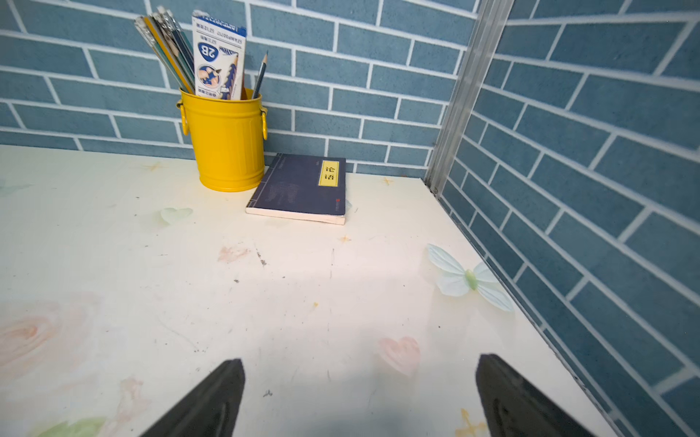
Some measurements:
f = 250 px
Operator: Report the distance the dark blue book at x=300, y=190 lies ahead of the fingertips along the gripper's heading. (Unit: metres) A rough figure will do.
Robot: About 0.29 metres.
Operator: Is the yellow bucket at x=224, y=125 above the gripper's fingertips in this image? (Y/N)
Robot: Y.
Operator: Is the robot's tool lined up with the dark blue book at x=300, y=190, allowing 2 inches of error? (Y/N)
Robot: N
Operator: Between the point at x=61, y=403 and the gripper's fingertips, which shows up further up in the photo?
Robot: In the photo, the gripper's fingertips appear further up.
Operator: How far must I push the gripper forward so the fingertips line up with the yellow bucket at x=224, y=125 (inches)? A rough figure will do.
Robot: Around 11 inches forward.
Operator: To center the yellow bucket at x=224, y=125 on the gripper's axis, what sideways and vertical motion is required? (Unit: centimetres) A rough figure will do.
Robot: It's 17 centimetres left and 5 centimetres up in the gripper's frame.
